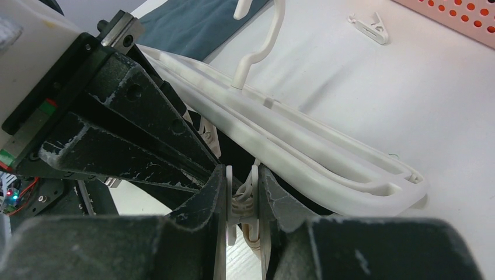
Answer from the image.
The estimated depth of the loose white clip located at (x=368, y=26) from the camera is 34.2 centimeters.
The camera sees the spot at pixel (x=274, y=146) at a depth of 13.2 centimeters.
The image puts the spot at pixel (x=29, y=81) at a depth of 9.2 centimeters.
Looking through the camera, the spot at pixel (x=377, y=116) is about 29.7 centimeters away.
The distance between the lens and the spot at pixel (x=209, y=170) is 15.3 centimeters.
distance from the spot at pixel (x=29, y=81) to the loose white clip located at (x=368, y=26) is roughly 37.7 centimeters
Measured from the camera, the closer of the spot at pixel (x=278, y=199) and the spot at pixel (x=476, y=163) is the spot at pixel (x=278, y=199).
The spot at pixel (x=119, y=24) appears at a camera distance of 11.1 centimeters.
